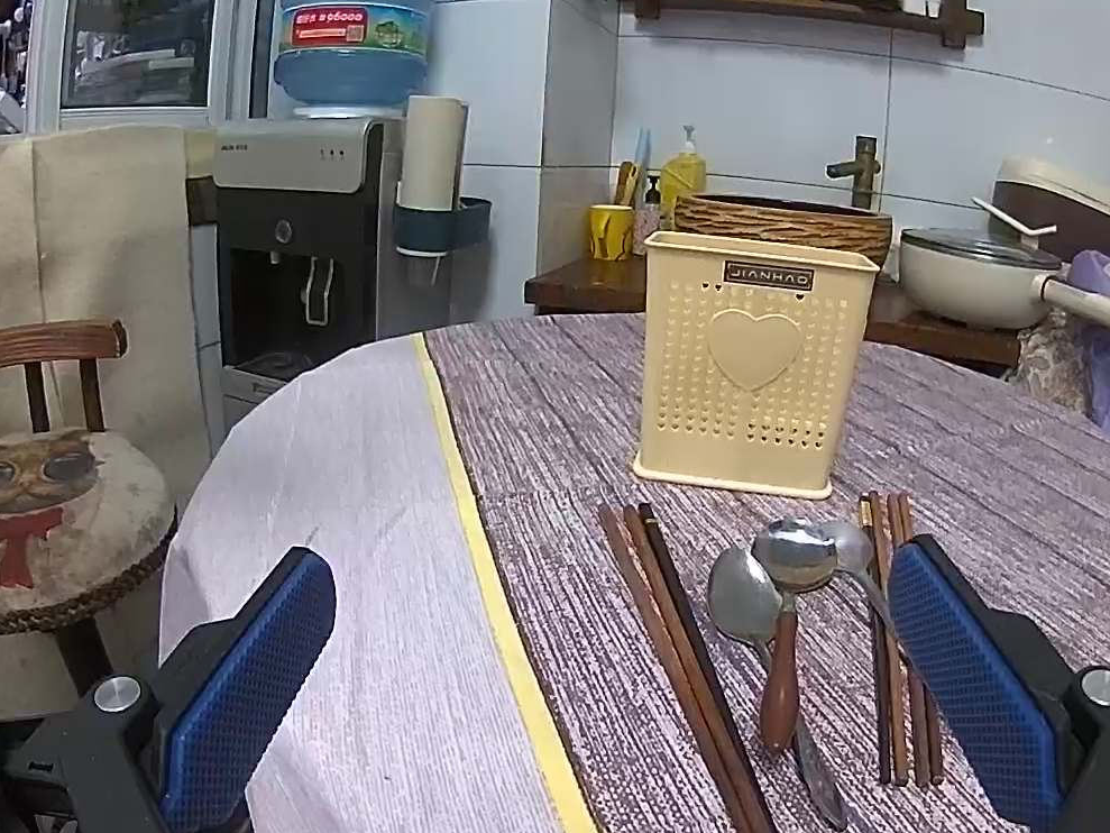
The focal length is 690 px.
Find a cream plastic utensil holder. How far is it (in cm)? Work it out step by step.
Location: (754, 377)
Endpoints: (646, 353), (853, 378)
Apparent size = sqrt((853 - 646)^2 + (378 - 353)^2) = 209 px
Actual size ≈ 12.9 cm
Depth = focal length * actual size / apparent size = 690 * 12.9 / 209 = 42.6 cm
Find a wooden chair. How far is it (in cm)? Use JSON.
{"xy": [36, 495], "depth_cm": 48.0}
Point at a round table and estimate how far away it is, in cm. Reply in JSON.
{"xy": [1001, 484], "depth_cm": 45.2}
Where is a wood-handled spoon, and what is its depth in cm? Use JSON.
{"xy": [782, 641], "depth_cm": 27.0}
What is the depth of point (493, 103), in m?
1.104
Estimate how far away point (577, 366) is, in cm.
66.3
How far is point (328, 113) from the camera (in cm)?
95.7
